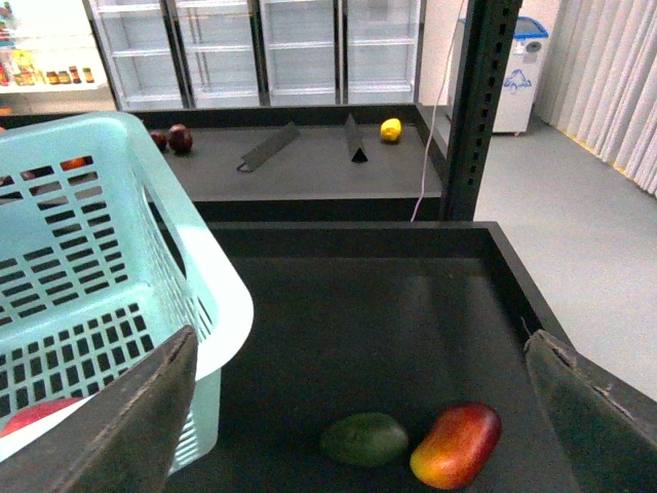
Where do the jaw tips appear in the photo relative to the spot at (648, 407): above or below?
The jaw tips appear above the spot at (648, 407) in the photo.
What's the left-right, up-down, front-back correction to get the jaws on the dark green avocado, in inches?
1.2 inches to the right, 13.3 inches down and 8.3 inches forward, gripper frame.
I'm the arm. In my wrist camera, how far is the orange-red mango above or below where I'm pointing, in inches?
Jog 12.8 inches down.
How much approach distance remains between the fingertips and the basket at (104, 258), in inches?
10.9 inches from the fingertips.
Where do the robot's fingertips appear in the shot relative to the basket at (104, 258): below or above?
In the shot, the robot's fingertips are below the basket at (104, 258).
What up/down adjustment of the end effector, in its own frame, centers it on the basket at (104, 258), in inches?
In the tool frame, the vertical correction needed to align with the basket at (104, 258) is 5.6 inches down.
